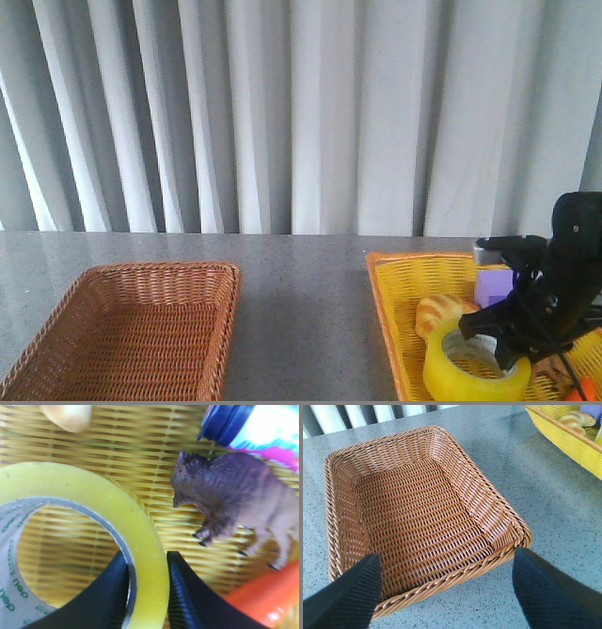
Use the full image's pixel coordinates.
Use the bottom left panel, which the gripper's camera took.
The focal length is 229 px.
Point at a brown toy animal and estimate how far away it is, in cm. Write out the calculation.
Location: (233, 493)
Edges: (225, 538), (252, 455)
Span in the image = sqrt((252 - 225)**2 + (538 - 455)**2) = 87 px
True span ~ 5.4 cm
Depth = focal length * true span / span in the image = 229 * 5.4 / 87 = 14.2 cm
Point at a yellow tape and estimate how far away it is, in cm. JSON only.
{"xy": [89, 493], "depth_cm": 8.8}
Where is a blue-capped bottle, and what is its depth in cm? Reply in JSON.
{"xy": [253, 424], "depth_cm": 12.1}
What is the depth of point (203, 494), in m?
0.145
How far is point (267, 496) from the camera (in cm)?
14.3
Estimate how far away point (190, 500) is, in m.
0.152
